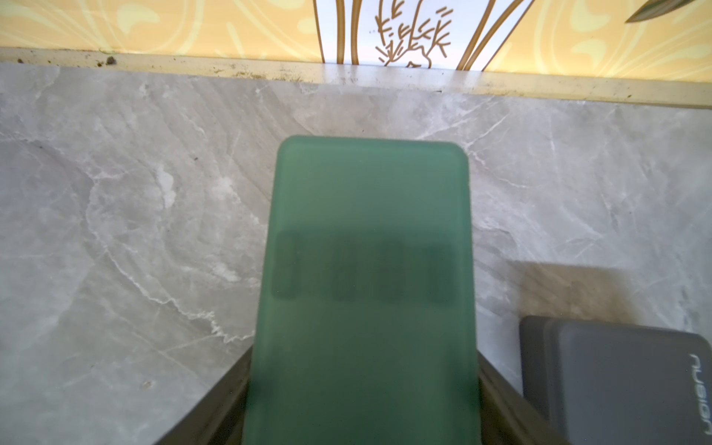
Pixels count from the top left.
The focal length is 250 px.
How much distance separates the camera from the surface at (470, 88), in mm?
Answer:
181 mm.
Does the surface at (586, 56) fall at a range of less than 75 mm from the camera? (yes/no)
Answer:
No.
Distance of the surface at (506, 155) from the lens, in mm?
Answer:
152 mm.
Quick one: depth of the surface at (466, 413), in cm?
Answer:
7.2 cm.
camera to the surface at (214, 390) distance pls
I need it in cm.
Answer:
7.2 cm.
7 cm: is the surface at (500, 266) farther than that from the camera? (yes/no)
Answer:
Yes.
